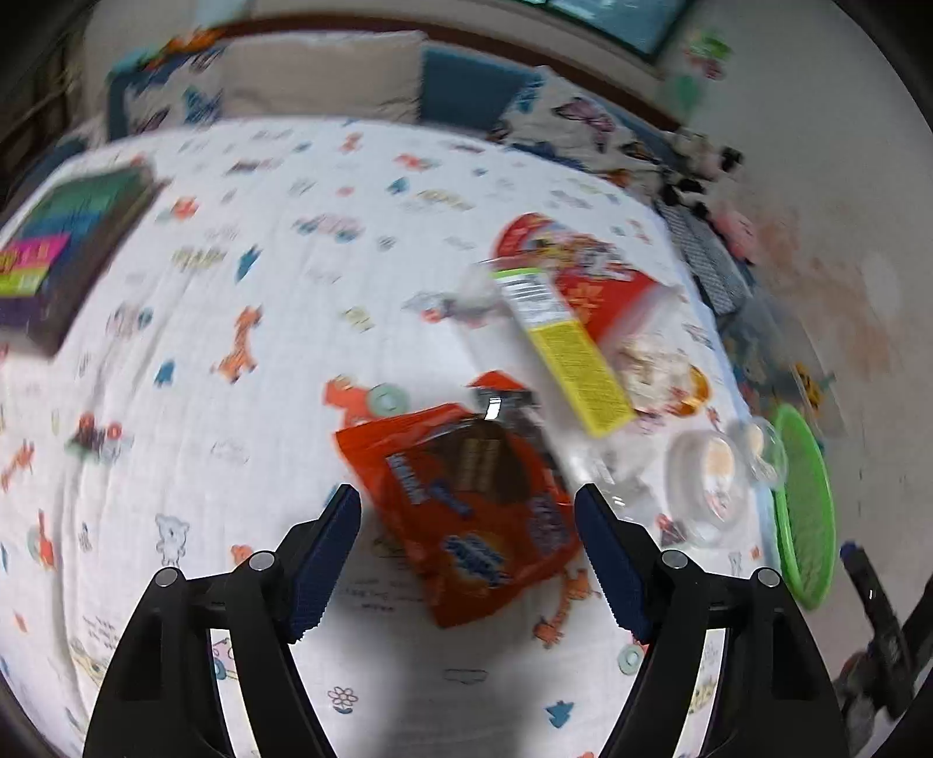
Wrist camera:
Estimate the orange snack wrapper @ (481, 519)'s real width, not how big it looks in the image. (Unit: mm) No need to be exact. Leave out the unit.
76
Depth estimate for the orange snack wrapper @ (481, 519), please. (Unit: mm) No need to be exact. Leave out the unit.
148
